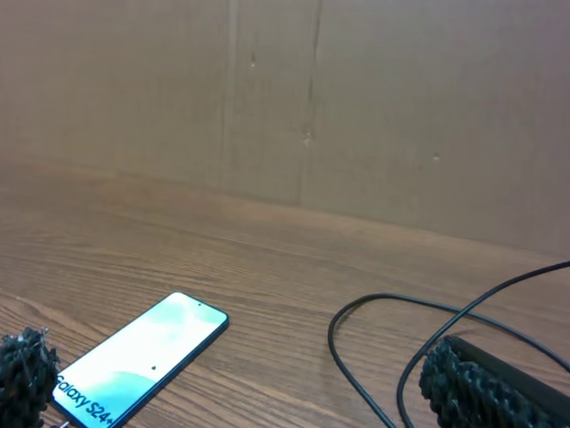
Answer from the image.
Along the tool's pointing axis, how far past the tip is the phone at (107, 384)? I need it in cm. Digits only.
14.6

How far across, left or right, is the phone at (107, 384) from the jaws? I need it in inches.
left by 4.4

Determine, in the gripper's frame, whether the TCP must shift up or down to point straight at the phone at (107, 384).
down

